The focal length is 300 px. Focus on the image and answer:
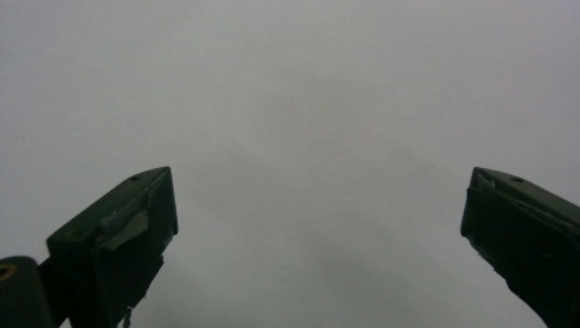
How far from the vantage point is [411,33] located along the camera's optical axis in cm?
22.4

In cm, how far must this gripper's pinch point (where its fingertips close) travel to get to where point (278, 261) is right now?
6.5

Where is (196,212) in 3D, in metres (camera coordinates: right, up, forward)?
(-0.054, -0.028, 0.171)

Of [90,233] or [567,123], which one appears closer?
[90,233]

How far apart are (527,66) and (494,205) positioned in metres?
0.19

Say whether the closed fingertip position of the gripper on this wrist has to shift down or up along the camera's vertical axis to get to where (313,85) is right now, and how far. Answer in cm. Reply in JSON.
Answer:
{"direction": "up", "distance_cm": 6.1}

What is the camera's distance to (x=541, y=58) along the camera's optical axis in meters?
0.21

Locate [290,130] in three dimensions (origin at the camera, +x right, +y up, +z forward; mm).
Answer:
(1, 21, 192)

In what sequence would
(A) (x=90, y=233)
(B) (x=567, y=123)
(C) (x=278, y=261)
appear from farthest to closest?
(B) (x=567, y=123), (C) (x=278, y=261), (A) (x=90, y=233)

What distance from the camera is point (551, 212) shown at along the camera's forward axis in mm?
63

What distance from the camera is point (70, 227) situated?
6.1cm

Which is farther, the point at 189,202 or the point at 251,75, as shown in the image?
the point at 251,75

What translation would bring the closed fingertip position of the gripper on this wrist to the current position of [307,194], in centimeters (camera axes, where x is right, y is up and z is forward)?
(0.1, -1.2, 6.1)

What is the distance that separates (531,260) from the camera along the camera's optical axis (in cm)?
6.6

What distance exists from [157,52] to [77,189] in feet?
0.38

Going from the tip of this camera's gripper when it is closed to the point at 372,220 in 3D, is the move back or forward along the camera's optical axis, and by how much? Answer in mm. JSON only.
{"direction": "forward", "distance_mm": 52}

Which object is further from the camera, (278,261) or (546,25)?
(546,25)

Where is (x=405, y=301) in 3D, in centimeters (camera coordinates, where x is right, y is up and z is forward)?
(5.7, -6.8, 14.6)

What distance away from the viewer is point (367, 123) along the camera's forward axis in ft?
0.63

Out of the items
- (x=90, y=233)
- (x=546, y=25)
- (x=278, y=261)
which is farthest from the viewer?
(x=546, y=25)

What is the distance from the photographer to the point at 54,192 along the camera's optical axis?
0.18 m

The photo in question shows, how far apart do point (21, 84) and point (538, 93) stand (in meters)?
0.37

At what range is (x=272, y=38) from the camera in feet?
0.75

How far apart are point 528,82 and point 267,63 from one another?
0.591 ft

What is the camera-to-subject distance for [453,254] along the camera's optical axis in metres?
0.15

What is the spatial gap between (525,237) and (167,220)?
0.09 m

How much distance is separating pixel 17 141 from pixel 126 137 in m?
0.07
